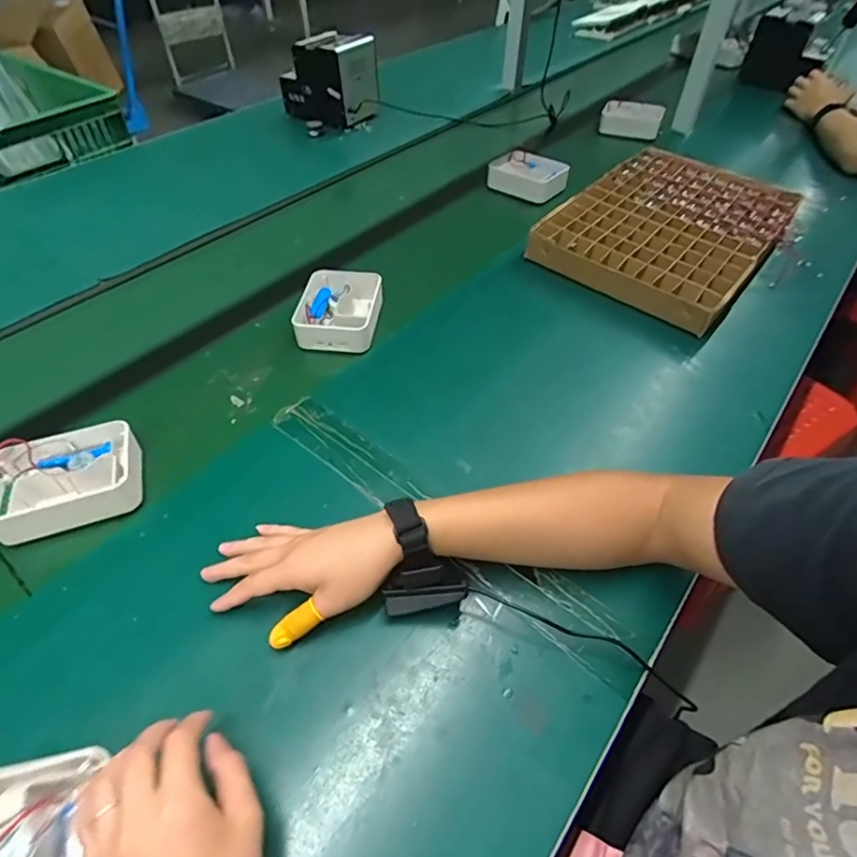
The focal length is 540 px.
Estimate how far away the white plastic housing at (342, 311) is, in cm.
72.7
